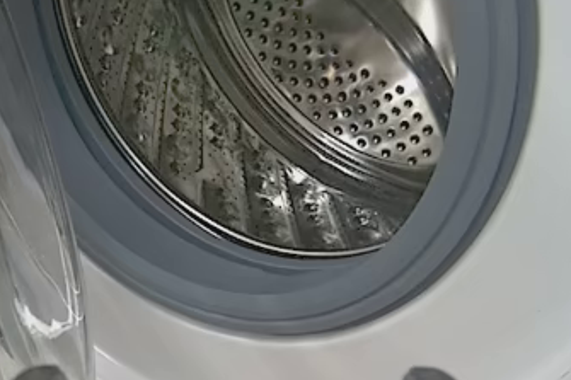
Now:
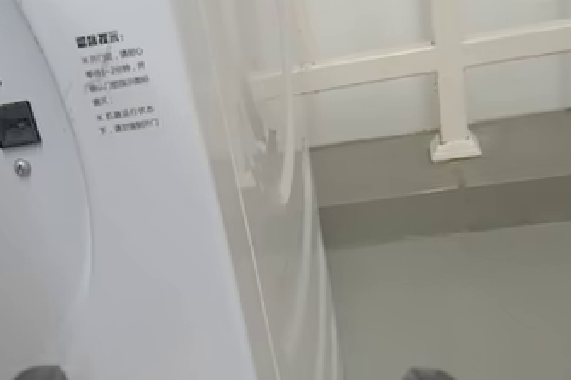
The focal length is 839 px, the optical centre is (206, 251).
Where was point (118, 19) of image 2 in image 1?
out of view
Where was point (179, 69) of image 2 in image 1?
out of view
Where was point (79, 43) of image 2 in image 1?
out of view
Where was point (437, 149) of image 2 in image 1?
out of view
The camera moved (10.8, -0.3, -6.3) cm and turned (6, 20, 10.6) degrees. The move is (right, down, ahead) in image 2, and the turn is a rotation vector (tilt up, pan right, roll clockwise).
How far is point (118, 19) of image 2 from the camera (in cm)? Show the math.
Match in image 1: out of view, so can't triangulate
Depth by eye: about 33.9 cm
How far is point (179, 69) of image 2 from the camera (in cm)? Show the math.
Match in image 1: out of view, so can't triangulate
Depth by eye: about 34.4 cm
